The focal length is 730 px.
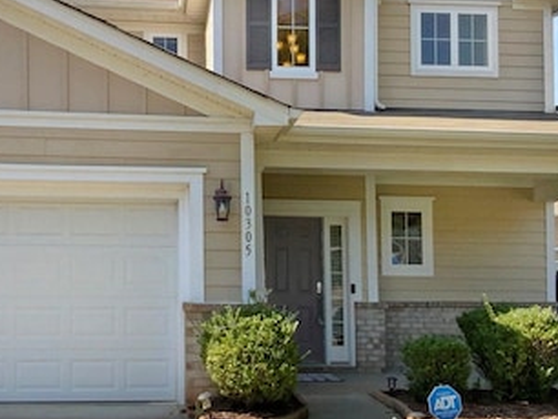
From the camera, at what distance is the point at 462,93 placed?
37.0ft

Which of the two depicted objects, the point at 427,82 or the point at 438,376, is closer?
the point at 438,376

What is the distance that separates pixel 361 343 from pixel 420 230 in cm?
213

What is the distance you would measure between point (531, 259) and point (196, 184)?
6724 millimetres

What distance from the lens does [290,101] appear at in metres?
10.2

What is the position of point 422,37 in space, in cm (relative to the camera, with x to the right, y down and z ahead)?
(216, -264, 1126)

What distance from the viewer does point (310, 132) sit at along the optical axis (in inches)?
335

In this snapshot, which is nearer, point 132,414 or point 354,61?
point 132,414

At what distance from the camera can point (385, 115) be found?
9.86m

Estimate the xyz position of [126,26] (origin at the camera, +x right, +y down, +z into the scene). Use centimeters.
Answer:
(-254, -307, 1178)

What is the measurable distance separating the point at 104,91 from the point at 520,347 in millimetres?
4912

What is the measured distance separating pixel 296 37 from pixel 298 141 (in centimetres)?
234

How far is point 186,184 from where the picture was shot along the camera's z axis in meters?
7.54

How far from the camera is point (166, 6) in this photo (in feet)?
38.6

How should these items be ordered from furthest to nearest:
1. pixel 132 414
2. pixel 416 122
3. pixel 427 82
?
1. pixel 427 82
2. pixel 416 122
3. pixel 132 414

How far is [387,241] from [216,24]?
4.22 metres

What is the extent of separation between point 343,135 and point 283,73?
203cm

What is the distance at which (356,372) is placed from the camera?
407 inches

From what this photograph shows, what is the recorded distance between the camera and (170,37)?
39.3 ft

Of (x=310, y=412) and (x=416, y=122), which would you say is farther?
(x=416, y=122)

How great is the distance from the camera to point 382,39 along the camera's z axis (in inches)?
435

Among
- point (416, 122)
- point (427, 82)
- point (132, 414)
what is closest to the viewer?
point (132, 414)

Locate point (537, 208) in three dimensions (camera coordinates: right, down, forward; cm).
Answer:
(406, -5, 1217)
